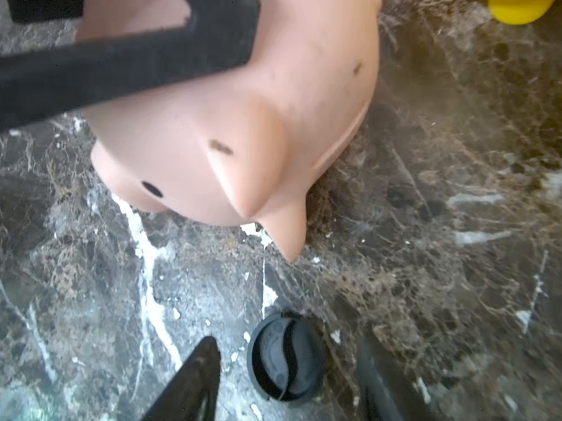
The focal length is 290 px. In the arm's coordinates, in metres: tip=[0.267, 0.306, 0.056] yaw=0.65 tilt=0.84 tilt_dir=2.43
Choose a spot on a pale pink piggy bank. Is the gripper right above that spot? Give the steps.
Pale pink piggy bank: at (233, 113)
Spot straight below the gripper: (307, 337)
Offset right in the picture ≈ -0.004 m
Offset up in the picture ≈ 0.057 m
Picture right, in the arm's axes = (cos(yaw), sin(yaw)) = (cos(0.65), sin(0.65)) = (0.796, 0.605)
Picture up, in the arm's axes = (-sin(yaw), cos(yaw)) = (-0.605, 0.796)
Move = offset right × picture right + offset up × picture up = -0.004 × (0.796, 0.605) + 0.057 × (-0.605, 0.796) = (-0.038, 0.043) m
Target = tip + move = (0.267, 0.306) + (-0.038, 0.043) = (0.229, 0.349) m
Distance to move = √((-0.038)² + 0.043²) = 0.057 m
Lined up (within 0.02 m)? 0.057 ≥ 0.02, so no
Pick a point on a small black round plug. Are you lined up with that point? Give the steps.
Small black round plug: at (286, 364)
Spot straight below the gripper: (307, 337)
Offset right in the picture ≈ -0.010 m
Offset up in the picture ≈ -0.010 m
Picture right, in the arm's axes = (cos(yaw), sin(yaw)) = (cos(0.65), sin(0.65)) = (0.796, 0.605)
Picture up, in the arm's axes = (-sin(yaw), cos(yaw)) = (-0.605, 0.796)
Move = offset right × picture right + offset up × picture up = -0.010 × (0.796, 0.605) + (-0.010) × (-0.605, 0.796) = (-0.002, -0.014) m
Target = tip + move = (0.267, 0.306) + (-0.002, -0.014) = (0.265, 0.292) m
Distance to move = √((-0.002)² + (-0.014)²) = 0.014 m
Lined up (within 0.02 m)? 0.014 < 0.02, so yes
